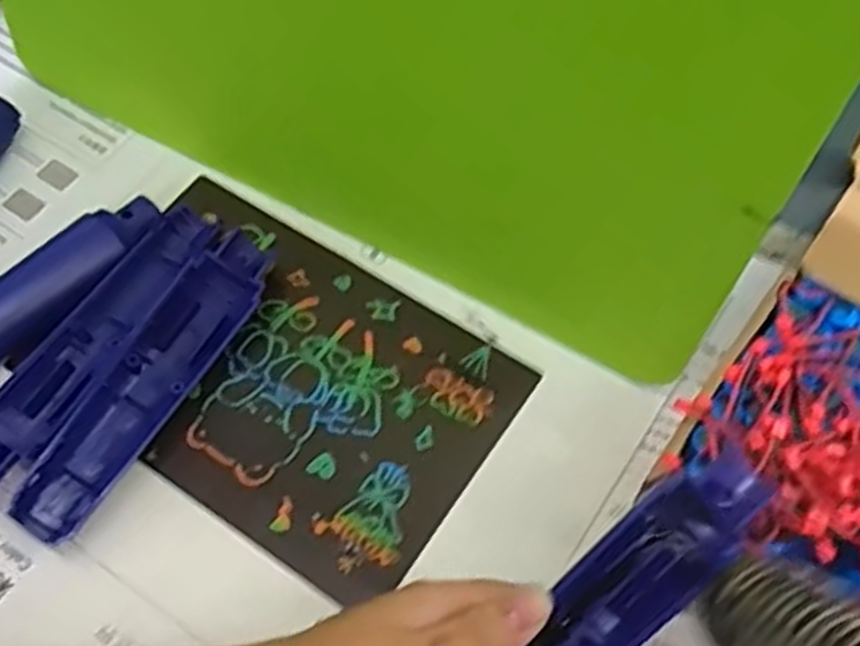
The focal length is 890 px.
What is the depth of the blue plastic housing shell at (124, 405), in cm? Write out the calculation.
Opposite edges: (254, 245), (30, 533)
True span ≈ 17.0 cm
Span in pixels = √((254 - 30)² + (533 - 245)²) = 365 px
Depth = focal length × true span / span in pixels = 890 × 17.0 / 365 = 41.5 cm
